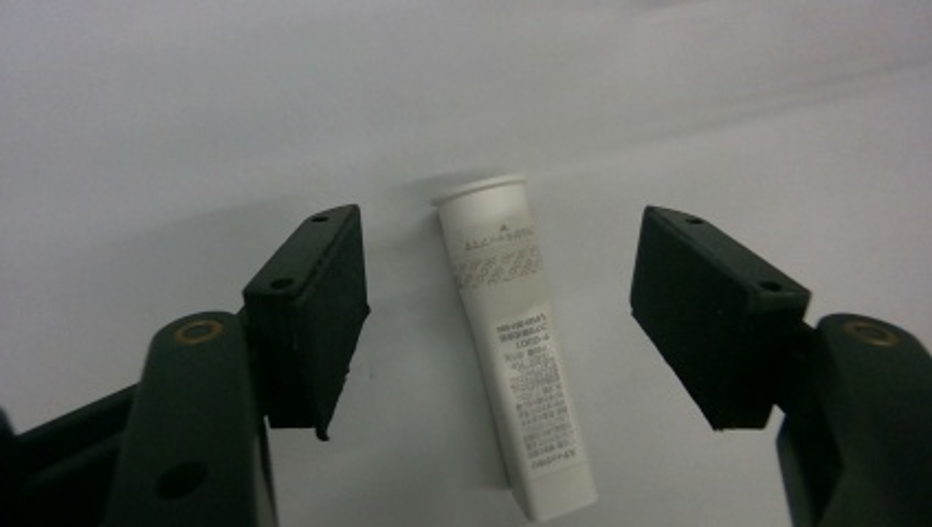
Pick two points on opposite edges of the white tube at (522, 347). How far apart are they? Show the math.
Actual size ≈ 2.1 cm
Endpoints: (479, 359), (557, 338)
Size in pixels = √((557 - 479)² + (359 - 338)²) = 81 px
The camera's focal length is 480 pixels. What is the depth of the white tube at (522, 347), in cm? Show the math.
Depth = focal length × actual size / size in pixels = 480 × 2.1 / 81 = 12.4 cm
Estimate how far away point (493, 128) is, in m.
0.147
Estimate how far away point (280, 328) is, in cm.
7.1
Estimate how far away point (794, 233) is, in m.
0.163
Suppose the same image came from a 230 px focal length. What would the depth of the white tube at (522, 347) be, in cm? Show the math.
Depth = focal length × actual size / size in pixels = 230 × 2.1 / 81 = 6.0 cm
